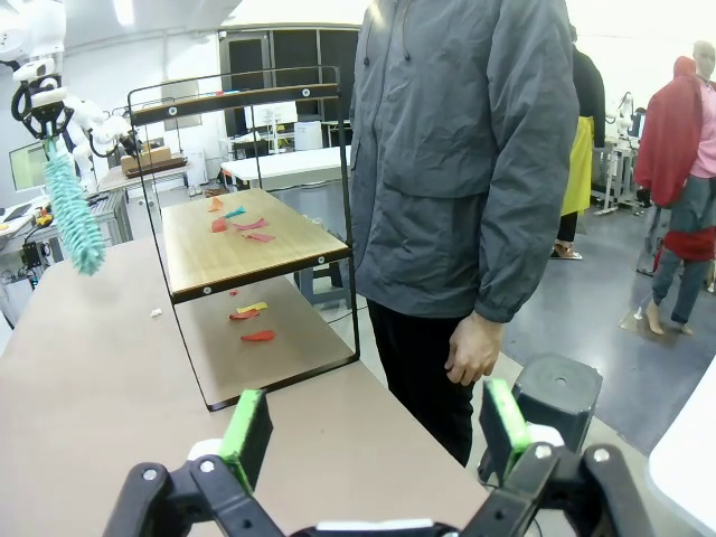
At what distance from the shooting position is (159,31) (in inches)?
194.46

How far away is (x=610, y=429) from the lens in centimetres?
130.1

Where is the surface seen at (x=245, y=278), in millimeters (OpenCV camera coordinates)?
(-117, -1, 410)

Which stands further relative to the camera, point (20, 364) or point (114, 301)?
point (114, 301)

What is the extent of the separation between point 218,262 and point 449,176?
0.321m

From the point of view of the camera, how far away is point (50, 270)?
90.1 cm

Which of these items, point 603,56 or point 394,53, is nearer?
point 394,53

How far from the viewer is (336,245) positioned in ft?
1.524

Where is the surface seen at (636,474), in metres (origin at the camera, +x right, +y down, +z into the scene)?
(1.003, 0.708, 1.082)

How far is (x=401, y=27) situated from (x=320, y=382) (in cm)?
52.0

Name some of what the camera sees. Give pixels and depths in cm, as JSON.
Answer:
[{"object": "shelf", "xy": [241, 239], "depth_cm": 50.3}]

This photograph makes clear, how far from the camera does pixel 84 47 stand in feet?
14.221

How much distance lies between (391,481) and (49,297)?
2.826 ft

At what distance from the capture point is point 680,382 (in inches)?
56.66

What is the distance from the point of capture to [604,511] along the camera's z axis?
0.229 feet

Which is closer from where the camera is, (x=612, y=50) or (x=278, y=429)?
(x=278, y=429)

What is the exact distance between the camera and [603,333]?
186.4 cm

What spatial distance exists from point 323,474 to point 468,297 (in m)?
0.368
